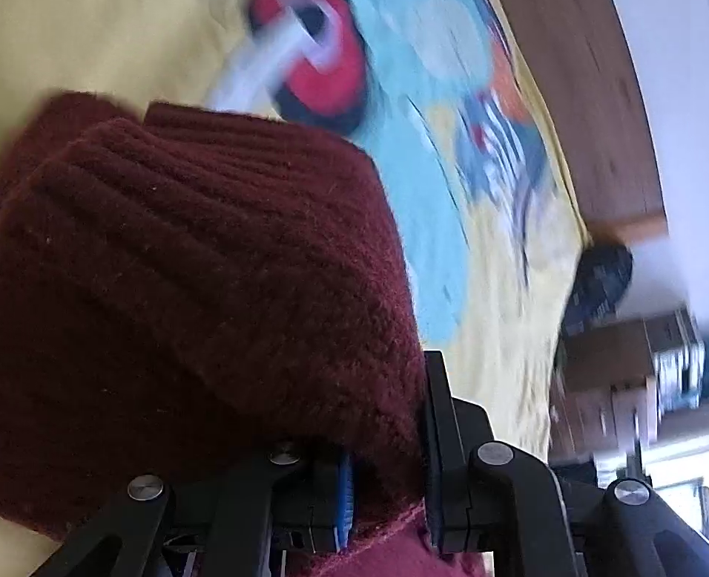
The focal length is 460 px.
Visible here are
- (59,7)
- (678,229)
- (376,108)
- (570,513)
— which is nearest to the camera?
(570,513)

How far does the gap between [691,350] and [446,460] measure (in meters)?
2.089

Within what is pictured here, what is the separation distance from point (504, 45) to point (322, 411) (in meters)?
1.261

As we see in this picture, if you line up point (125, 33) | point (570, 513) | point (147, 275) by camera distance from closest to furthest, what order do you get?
point (570, 513)
point (147, 275)
point (125, 33)

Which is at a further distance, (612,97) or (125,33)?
(612,97)

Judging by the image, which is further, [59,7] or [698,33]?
[698,33]

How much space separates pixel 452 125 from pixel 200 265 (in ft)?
2.332

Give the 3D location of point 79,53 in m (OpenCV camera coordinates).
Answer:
(-0.154, -0.123, 0.193)

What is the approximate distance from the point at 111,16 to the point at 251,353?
0.246 metres

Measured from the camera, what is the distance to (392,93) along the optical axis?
527 mm

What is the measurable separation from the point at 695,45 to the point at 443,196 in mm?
1367

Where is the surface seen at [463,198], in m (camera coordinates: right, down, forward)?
(0.171, -0.141, 0.699)

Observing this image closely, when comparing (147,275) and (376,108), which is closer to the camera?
(147,275)

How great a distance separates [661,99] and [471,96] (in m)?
0.997

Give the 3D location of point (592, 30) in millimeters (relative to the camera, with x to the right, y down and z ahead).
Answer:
(791, -849, 1199)

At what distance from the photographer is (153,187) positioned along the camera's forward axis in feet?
0.326

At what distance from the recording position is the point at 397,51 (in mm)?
566

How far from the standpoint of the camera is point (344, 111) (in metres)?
0.417

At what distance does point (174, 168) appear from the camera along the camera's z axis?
0.345ft

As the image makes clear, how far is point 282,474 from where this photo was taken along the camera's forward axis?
75 mm

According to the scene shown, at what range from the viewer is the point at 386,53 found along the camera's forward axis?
53.2cm

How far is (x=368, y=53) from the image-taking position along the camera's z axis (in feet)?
1.589

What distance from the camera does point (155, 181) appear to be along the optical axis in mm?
100
